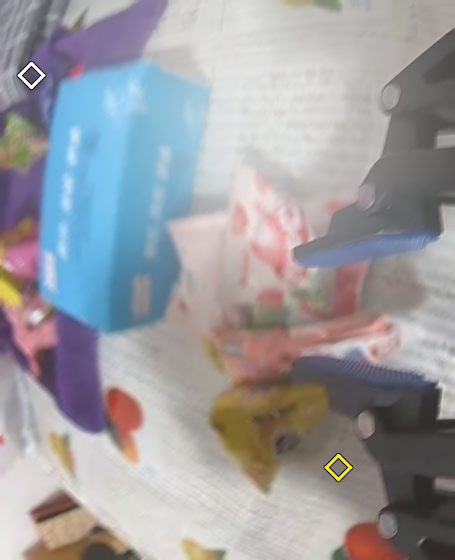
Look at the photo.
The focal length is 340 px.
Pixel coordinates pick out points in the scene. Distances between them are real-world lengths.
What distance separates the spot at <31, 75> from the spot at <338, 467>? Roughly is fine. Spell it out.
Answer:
Forty-three centimetres.
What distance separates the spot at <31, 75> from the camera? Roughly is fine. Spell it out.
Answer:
Twenty-six centimetres.
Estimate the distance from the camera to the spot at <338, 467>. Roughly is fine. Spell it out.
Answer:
Seventeen centimetres.
